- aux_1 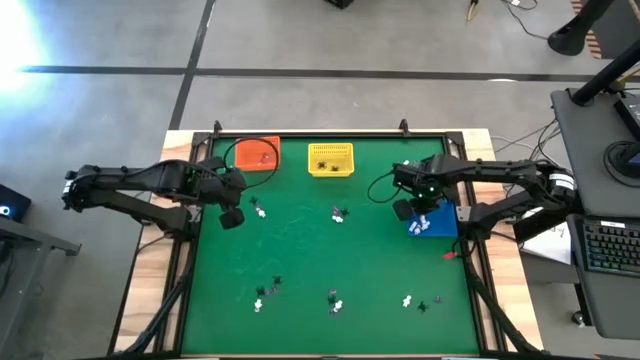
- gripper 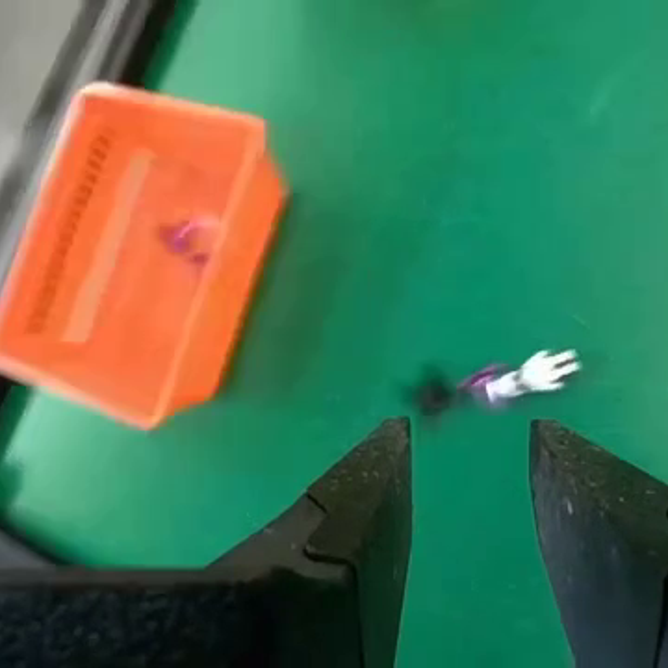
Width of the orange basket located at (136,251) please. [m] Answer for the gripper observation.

0.117 m

